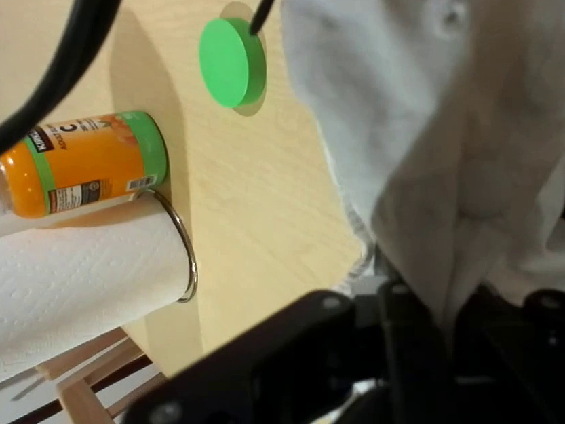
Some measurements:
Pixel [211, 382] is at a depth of 3.7 in.
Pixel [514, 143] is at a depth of 5.1 in.
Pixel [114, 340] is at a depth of 42.0 in.
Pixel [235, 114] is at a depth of 17.7 in.
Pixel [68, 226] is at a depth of 21.4 in.
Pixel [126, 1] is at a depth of 21.3 in.
